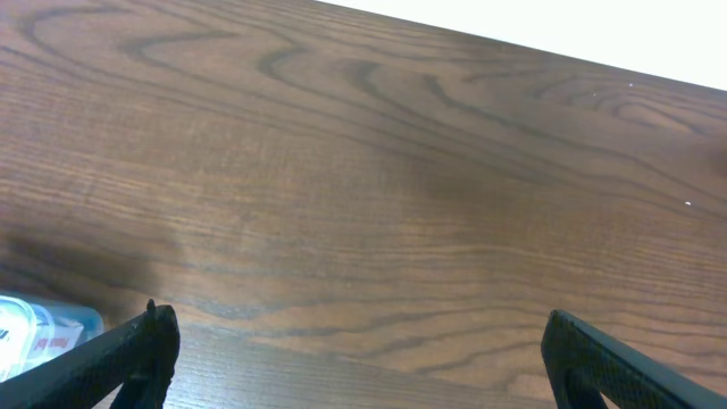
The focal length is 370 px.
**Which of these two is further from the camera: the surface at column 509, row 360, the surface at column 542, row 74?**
The surface at column 542, row 74.

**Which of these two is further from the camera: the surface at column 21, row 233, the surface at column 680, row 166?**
The surface at column 680, row 166.

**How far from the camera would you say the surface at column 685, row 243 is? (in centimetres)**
36.2 cm.

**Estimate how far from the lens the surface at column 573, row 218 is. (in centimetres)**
35.9 cm.

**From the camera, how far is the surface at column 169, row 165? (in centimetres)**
34.0 cm.

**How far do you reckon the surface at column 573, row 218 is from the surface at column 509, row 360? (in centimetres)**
15.1 cm.

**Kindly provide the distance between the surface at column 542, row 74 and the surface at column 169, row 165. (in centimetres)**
39.6 cm.

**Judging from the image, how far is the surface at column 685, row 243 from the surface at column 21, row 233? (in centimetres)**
61.5 cm.

